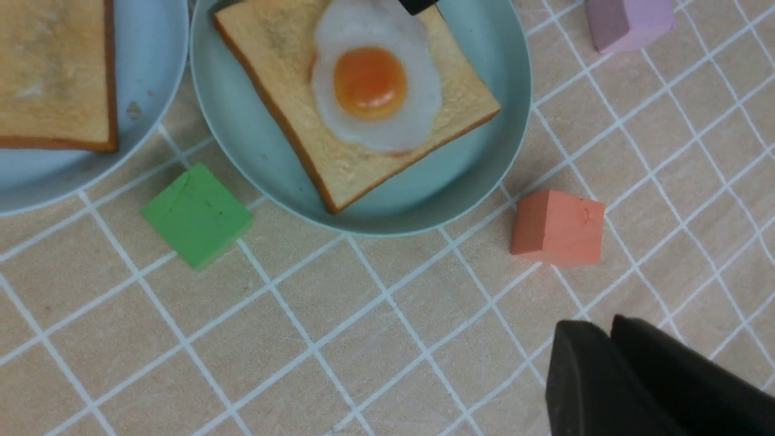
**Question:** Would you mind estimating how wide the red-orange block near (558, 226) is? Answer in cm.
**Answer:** about 4.8 cm

